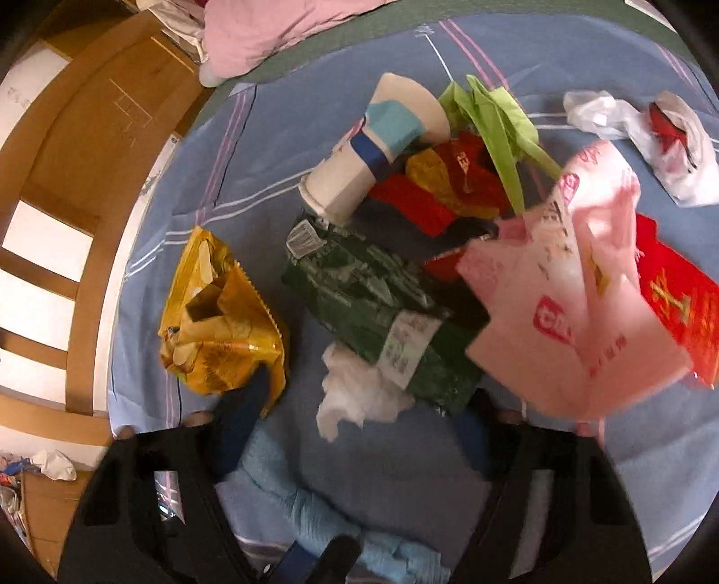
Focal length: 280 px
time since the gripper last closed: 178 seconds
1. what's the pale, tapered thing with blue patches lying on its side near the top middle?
it looks like a paper cup lying on its side.
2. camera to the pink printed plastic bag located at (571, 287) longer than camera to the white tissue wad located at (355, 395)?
No.
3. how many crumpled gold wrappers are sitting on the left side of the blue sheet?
there's one.
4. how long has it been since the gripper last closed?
it's been 178 seconds since the gripper last closed.
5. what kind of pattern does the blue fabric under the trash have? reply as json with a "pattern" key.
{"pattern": "thin white and pinkish stripes"}
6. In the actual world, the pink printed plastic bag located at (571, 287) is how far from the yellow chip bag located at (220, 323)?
roughly 0.150 m
